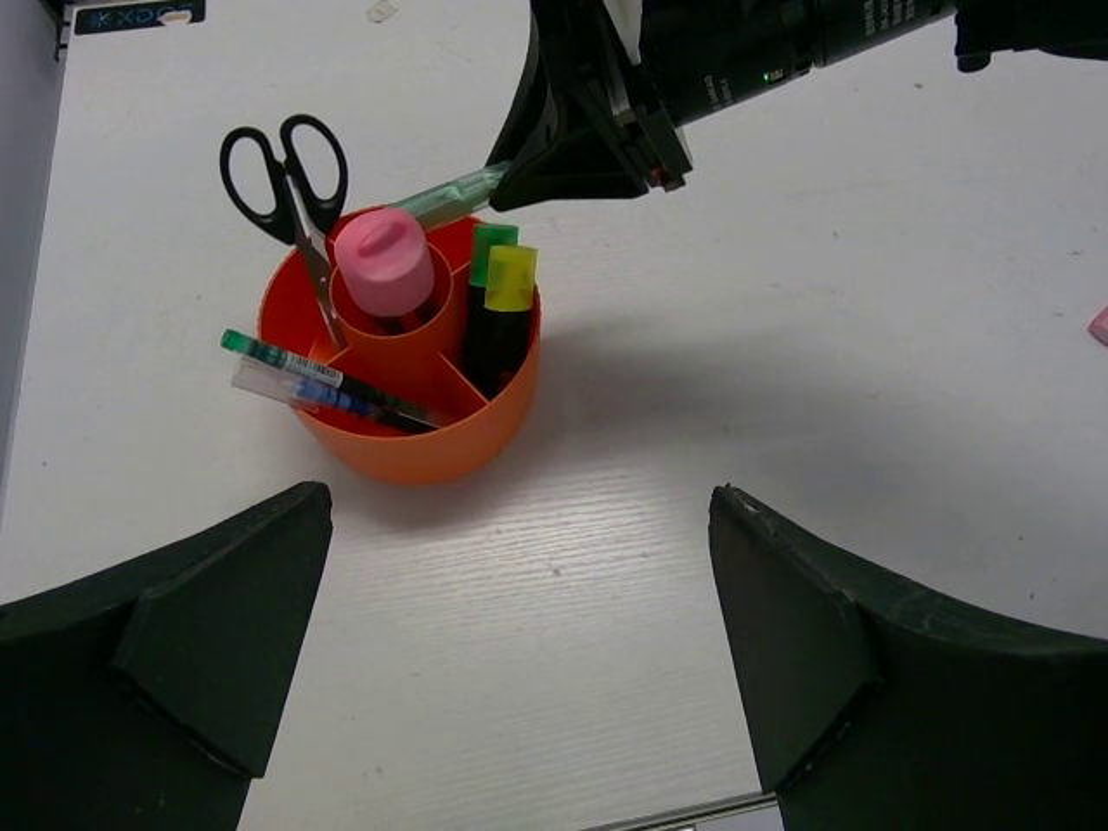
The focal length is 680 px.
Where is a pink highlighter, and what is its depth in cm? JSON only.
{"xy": [383, 258], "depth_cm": 30.0}
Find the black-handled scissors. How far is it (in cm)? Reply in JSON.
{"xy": [283, 224], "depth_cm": 36.6}
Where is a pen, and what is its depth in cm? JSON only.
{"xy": [236, 341], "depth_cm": 31.5}
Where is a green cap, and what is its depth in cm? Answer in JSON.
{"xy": [487, 234], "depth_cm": 35.4}
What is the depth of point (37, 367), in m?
0.45
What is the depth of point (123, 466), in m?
0.42
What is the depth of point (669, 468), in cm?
42.7
